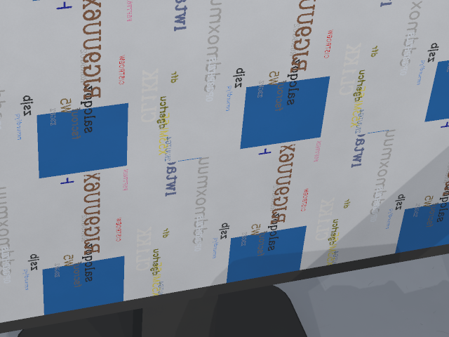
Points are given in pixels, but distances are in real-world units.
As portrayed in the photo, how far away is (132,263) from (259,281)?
0.10 meters

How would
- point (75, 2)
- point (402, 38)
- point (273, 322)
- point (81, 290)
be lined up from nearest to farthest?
point (75, 2) → point (402, 38) → point (81, 290) → point (273, 322)

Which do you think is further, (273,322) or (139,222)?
(273,322)

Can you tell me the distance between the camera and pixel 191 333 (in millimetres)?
905

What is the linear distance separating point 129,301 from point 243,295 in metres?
0.17

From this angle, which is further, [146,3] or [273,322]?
[273,322]

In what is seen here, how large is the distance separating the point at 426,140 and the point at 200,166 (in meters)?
0.16

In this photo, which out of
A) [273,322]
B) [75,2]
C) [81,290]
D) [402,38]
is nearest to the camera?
[75,2]

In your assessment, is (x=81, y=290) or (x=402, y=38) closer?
(x=402, y=38)

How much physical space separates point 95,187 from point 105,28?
0.12 meters

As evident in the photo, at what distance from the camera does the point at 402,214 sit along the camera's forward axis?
87.2cm

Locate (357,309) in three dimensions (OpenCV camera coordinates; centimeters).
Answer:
(10.7, 11.3, 100.8)

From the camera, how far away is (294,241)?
85.7cm

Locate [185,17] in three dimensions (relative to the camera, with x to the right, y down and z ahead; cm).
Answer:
(-2.2, -8.5, 70.5)

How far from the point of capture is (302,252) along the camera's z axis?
0.87 metres

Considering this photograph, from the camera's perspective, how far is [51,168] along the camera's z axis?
2.455ft

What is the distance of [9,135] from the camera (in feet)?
2.37

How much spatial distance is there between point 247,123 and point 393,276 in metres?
0.32

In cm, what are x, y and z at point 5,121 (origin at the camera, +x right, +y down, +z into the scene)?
(-12.5, -2.7, 71.5)

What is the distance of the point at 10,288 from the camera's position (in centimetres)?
80.5

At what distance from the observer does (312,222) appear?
0.85 metres

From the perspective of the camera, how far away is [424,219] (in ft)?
2.90

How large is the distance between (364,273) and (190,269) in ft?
0.79
